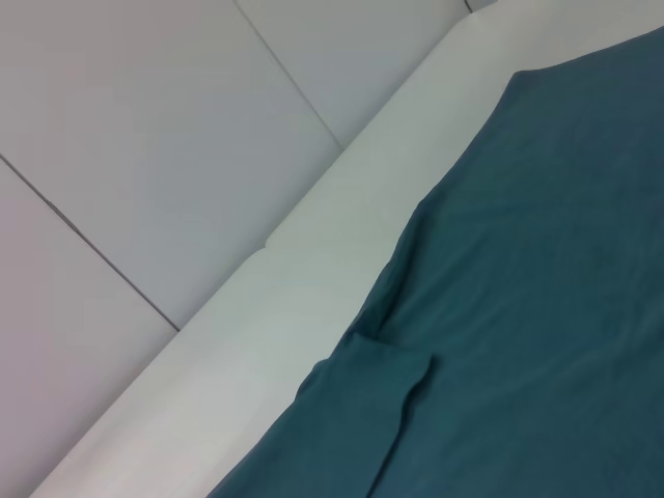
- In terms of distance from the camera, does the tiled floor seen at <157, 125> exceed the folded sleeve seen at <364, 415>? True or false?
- True.
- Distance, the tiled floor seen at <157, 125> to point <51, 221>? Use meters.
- I get 0.18 m.
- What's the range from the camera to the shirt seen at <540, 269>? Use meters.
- It's roughly 0.45 m from the lens.
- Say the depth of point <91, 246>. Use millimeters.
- Roughly 795 mm.
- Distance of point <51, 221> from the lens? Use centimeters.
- Roughly 77 cm.
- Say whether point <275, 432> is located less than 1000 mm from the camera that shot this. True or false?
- True.
